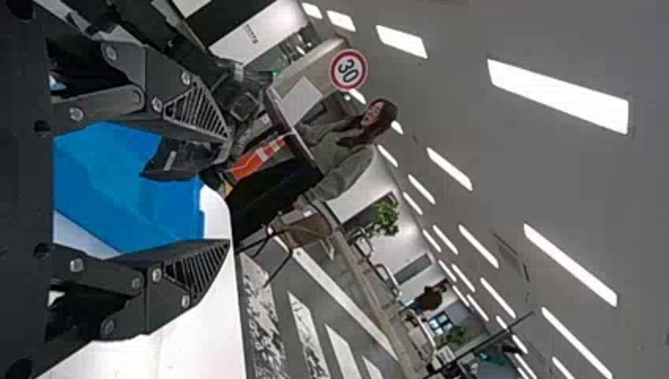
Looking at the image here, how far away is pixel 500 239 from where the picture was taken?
5714 mm

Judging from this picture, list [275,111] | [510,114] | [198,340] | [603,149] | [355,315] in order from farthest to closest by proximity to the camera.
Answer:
1. [355,315]
2. [510,114]
3. [603,149]
4. [275,111]
5. [198,340]

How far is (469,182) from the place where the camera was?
17.435 feet

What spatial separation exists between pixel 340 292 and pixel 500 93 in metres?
3.67

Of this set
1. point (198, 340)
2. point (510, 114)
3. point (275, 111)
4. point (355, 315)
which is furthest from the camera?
point (355, 315)

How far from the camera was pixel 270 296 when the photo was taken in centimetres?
279.5

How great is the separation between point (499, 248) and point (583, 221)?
294.8cm

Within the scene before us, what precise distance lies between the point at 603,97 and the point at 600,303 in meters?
2.97

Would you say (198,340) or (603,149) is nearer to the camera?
(198,340)

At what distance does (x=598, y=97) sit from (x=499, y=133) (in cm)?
149.8

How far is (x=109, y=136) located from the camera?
569 millimetres

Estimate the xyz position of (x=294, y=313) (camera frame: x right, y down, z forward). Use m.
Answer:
(-0.407, 1.119, 3.048)

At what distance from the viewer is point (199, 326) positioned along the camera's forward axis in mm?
474

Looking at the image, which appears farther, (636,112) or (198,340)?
(636,112)

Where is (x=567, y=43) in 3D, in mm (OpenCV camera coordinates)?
(1465, -932, 2188)

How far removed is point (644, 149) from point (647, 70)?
22.39 inches

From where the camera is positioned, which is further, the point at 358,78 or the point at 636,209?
the point at 358,78

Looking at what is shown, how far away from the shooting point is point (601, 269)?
3441mm

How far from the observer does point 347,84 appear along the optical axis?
3.67 meters

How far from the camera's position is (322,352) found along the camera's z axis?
3055mm

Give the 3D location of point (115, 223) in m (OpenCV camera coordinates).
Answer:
(-0.255, 0.040, 0.387)

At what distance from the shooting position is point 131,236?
1.311 ft

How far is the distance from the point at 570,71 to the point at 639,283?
2.12 m
